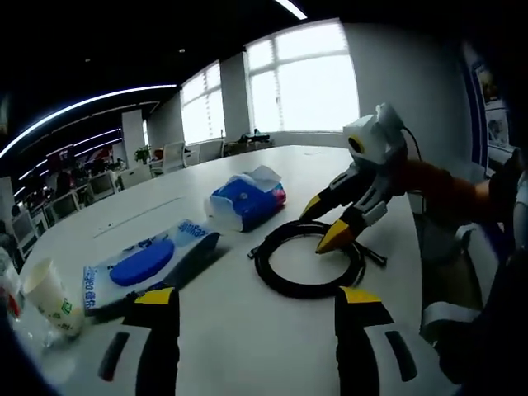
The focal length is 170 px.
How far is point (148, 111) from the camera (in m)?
4.112
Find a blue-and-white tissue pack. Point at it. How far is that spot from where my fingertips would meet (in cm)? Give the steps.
Where the fingertips would meet: at (258, 276), depth ≈ 12.4 cm
Blue-and-white tissue pack: at (252, 197), depth ≈ 29.3 cm
Ahead = object depth - fingertip depth = 29.3 - 12.4 = 16.9 cm
Right of the fingertips ≈ -1.3 cm
Down from the fingertips ≈ -7.0 cm
Straight-line distance = √(ahead² + right² + down²) = √(16.9² + (-1.3)² + (-7.0)²) = 18.3 cm
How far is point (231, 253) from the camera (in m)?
0.231
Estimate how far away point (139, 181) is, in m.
2.268
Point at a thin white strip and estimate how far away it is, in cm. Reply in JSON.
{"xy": [120, 139], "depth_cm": 371.8}
